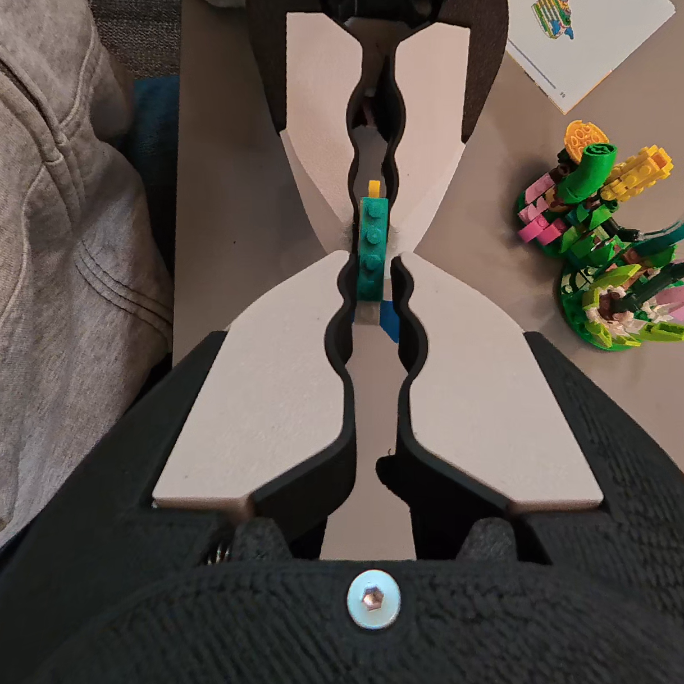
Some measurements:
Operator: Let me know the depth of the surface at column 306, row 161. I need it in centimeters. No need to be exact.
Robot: roughly 15cm
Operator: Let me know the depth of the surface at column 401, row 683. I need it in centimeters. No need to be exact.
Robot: roughly 5cm
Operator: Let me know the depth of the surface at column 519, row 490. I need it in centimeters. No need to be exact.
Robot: roughly 7cm
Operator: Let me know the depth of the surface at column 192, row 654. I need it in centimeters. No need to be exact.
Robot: roughly 5cm
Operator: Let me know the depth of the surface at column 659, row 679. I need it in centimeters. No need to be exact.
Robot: roughly 5cm
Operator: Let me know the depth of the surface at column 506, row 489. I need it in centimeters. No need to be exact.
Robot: roughly 7cm
